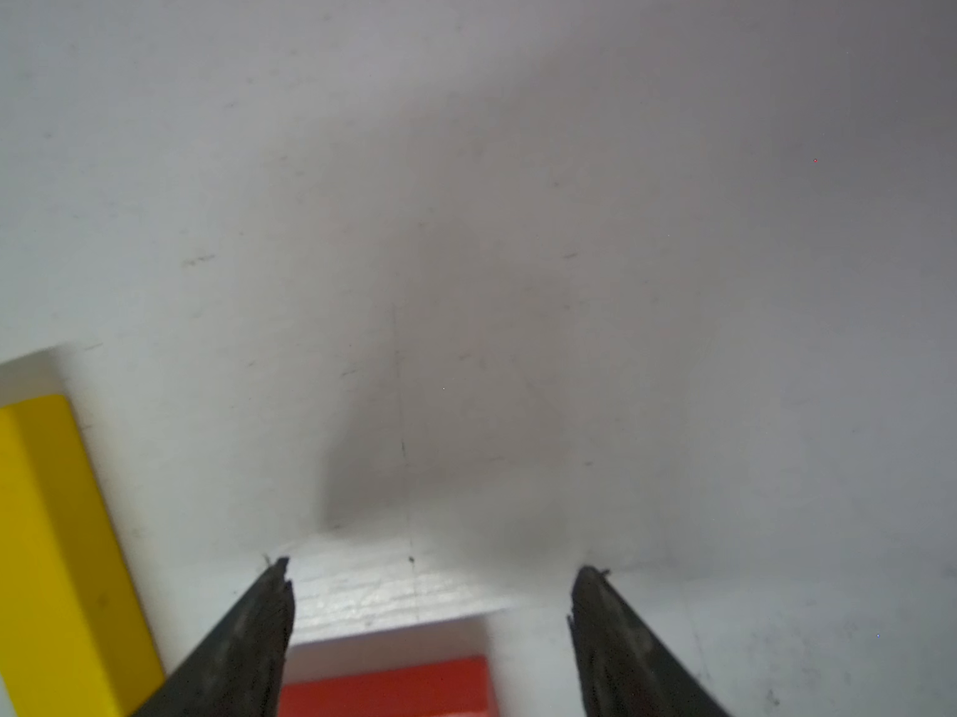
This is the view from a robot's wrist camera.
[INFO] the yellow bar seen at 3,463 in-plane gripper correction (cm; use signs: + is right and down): [-10.4, -2.1]
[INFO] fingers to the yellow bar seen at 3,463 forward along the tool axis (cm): 1.6
